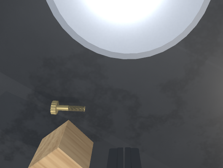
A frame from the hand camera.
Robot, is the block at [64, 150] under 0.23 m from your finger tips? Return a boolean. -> true
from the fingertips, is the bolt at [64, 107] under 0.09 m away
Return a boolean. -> false
